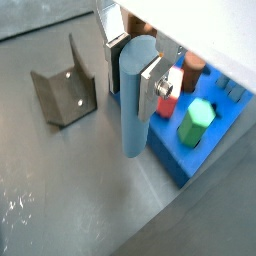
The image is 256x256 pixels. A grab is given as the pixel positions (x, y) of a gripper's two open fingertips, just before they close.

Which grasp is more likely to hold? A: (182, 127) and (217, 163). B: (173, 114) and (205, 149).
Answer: B

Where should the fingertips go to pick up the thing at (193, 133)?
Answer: [[178, 113], [208, 140]]

